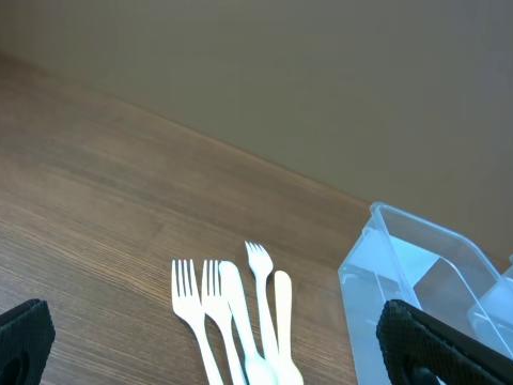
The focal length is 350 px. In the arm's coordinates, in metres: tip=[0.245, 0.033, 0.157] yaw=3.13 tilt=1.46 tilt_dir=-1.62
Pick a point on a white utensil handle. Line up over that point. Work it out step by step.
White utensil handle: pixel (283, 281)
Spot straight below the gripper: below the picture
Gap right in the picture ≈ 0.132 m
Gap up in the picture ≈ 0.199 m
Picture right, in the arm's axes = (cos(yaw), sin(yaw)) = (cos(3.13), sin(3.13)) = (-1.000, 0.012)
Picture up, in the arm's axes = (-sin(yaw), cos(yaw)) = (-0.012, -1.000)
Move = gap right × picture right + gap up × picture up = 0.132 × (-1.000, 0.012) + 0.199 × (-0.012, -1.000) = (-0.134, -0.197) m
Goal = tip + move = (0.245, 0.033) + (-0.134, -0.197) = (0.111, -0.164) m
Distance to move = √((-0.134)² + (-0.197)²) = 0.238 m
Lined up before the move (within 0.02 m)? 0.238 ≥ 0.02, so no
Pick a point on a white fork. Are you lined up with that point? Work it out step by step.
White fork: pixel (188, 309)
Spot straight below the gripper: below the picture
Gap right in the picture ≈ 0.032 m
Gap up in the picture ≈ 0.139 m
Picture right, in the arm's axes = (cos(yaw), sin(yaw)) = (cos(3.13), sin(3.13)) = (-1.000, 0.012)
Picture up, in the arm's axes = (-sin(yaw), cos(yaw)) = (-0.012, -1.000)
Move = gap right × picture right + gap up × picture up = 0.032 × (-1.000, 0.012) + 0.139 × (-0.012, -1.000) = (-0.034, -0.139) m
Goal = tip + move = (0.245, 0.033) + (-0.034, -0.139) = (0.211, -0.106) m
Distance to move = √((-0.034)² + (-0.139)²) = 0.143 m
Lined up (within 0.02 m)? 0.143 ≥ 0.02, so no
